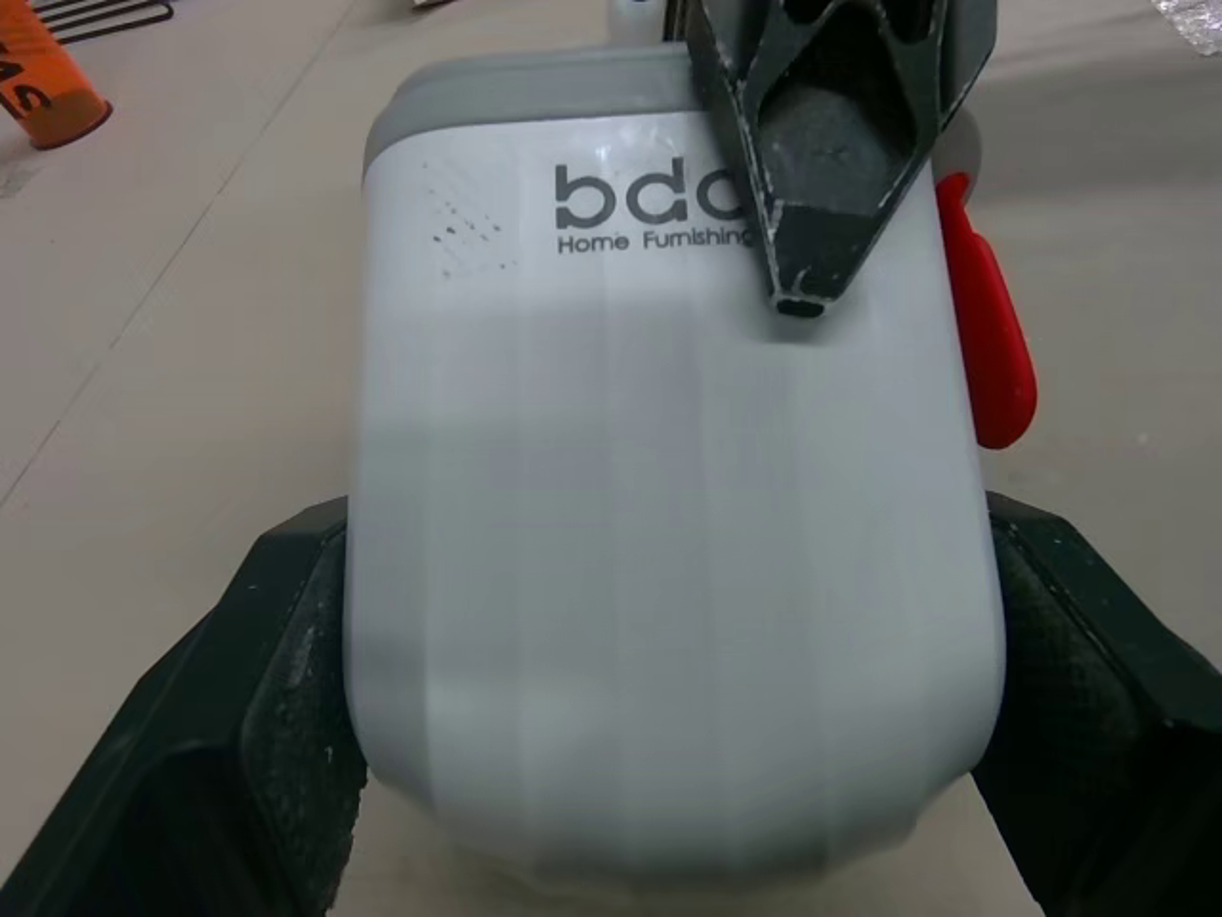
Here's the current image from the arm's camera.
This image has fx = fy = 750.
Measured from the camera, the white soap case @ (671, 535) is 6 centimetres away.
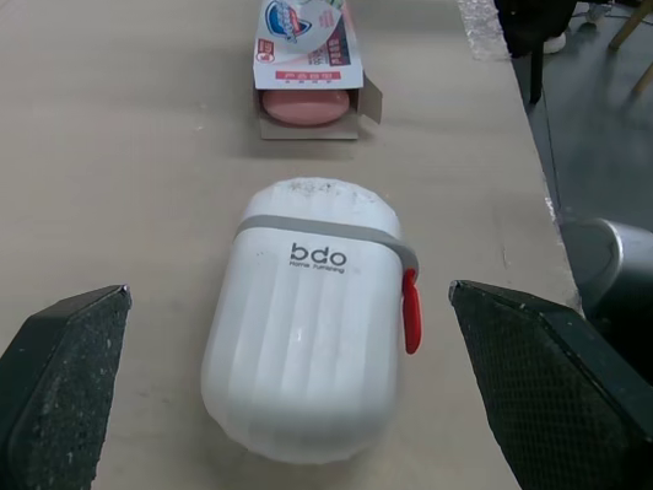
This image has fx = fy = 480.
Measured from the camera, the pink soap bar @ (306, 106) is 26 centimetres away.
